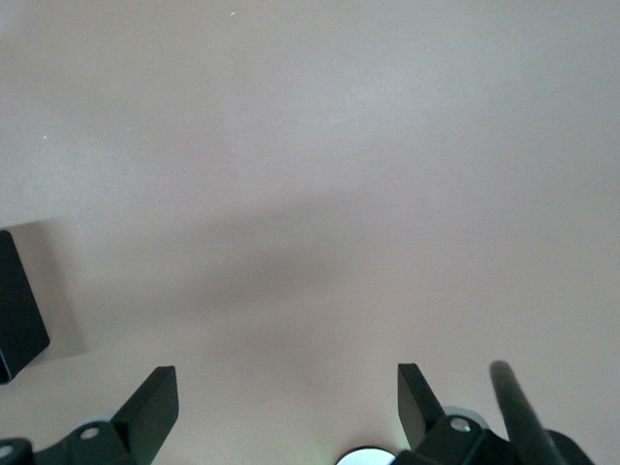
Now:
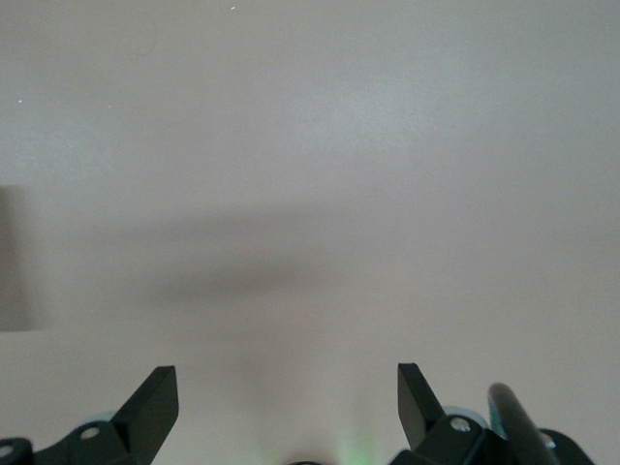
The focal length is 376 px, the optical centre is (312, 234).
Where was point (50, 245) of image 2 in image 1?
[92, 269]
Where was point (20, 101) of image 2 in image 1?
[45, 136]
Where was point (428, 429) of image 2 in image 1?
on the gripper
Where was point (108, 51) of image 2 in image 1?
[120, 75]
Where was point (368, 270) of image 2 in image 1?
[400, 252]
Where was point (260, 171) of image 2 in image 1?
[281, 170]
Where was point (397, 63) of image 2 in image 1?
[402, 41]
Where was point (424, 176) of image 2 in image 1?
[444, 151]
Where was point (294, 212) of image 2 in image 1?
[320, 205]
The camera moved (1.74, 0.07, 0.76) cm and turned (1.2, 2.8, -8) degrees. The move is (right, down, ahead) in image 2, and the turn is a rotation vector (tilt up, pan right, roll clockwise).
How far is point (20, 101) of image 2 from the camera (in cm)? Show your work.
In image 1: (45, 136)
Lens distortion: small
Without the rotation = (45, 136) rotated by (-1.2, -2.8, 8) degrees = (35, 102)
Disparity in x = 35 - 20 = 15 px
Pixels from centre = 35 - 312 = -277 px
Depth = (focal length * move right - pixels from centre * move ahead) / disparity = (376 * 1.74 - (-277) * 0.76) / 15 = (654.24 - (-210.52)) / 15 = 864.76 / 15 = 57.7 cm
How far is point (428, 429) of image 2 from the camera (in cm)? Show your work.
In image 1: it moves with the camera, so can't triangulate
Depth by eye: about 11.5 cm
